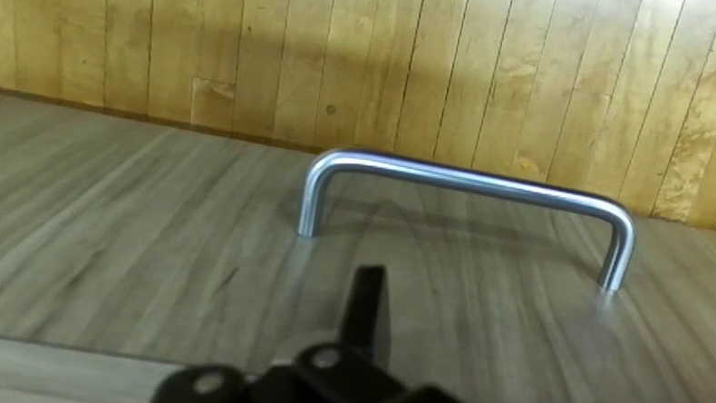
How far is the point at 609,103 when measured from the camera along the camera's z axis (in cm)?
91.9

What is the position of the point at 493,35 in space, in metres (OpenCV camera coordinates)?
(0.187, -0.228, 0.899)

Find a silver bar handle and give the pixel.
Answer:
(471, 176)

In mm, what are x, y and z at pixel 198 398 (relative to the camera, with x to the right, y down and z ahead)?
(-24, 30, 105)

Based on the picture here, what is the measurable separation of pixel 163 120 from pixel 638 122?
0.680 meters

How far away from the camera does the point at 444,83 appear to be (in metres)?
0.927

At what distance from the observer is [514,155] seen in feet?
3.141

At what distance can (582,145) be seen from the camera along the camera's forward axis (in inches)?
37.17

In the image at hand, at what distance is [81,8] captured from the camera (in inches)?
36.69

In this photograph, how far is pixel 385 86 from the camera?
935 mm

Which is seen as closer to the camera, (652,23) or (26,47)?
(652,23)

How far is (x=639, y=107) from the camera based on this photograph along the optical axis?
918mm

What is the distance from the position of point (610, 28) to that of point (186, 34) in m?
0.577

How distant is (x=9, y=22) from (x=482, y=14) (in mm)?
627

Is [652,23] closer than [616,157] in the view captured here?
Yes

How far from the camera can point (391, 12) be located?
898 millimetres

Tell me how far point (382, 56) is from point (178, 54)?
0.276 meters
